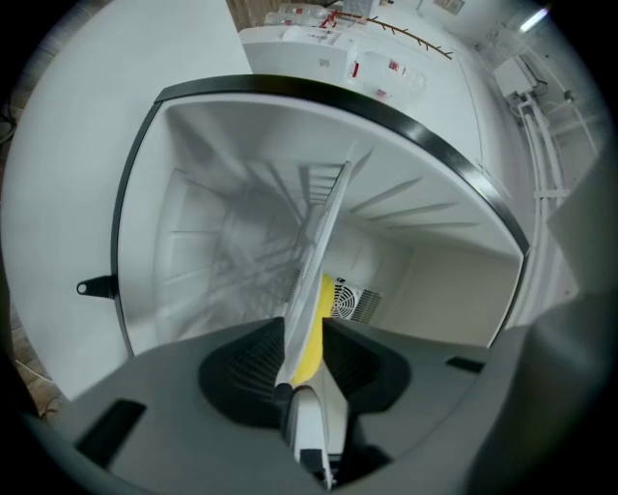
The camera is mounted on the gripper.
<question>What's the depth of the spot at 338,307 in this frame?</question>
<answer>Approx. 278mm</answer>
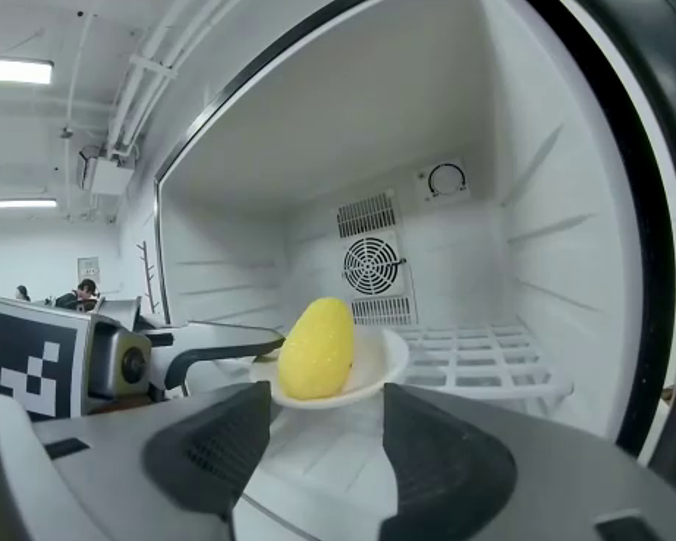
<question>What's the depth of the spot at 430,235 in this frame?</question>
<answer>Approx. 278mm</answer>
